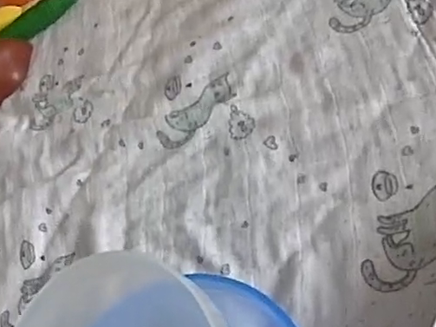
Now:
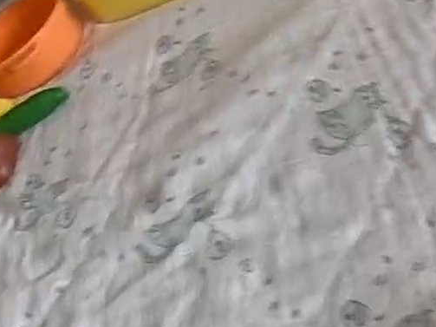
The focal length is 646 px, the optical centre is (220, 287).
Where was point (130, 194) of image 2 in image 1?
[147, 84]
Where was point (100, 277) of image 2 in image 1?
[121, 166]
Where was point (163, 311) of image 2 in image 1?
[187, 194]
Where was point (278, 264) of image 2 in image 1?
[303, 139]
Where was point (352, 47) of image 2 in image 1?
out of view
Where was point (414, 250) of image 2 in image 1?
out of view
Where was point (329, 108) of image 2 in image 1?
out of view
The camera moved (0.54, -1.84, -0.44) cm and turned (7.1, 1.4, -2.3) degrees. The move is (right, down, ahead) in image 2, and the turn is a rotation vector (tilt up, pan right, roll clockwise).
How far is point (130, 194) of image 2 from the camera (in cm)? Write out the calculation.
Same point in image 1: (147, 84)
Lens distortion: too large to triangulate
Depth by eye ≈ 35.4 cm
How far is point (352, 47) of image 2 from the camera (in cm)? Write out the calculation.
Same point in image 1: out of view, so can't triangulate
Depth by eye ≈ 33.1 cm
